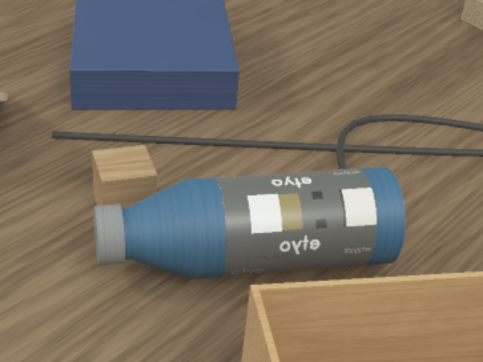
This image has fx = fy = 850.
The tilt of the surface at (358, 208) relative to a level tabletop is 41°.
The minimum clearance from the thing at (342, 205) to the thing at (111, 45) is 12.9 centimetres.
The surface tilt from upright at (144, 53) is 90°.
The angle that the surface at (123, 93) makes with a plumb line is 0°.
